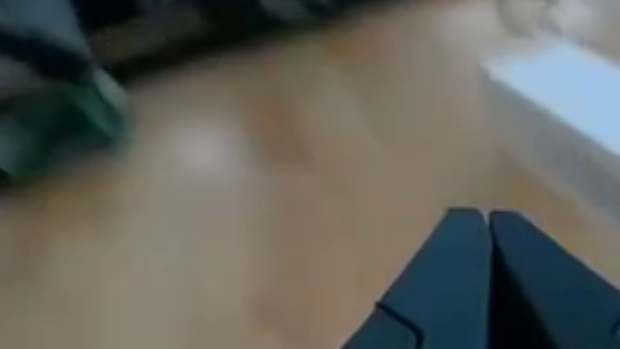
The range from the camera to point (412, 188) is 43.5 cm.
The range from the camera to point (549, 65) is 40.2 cm.
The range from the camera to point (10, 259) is 49.8 cm.
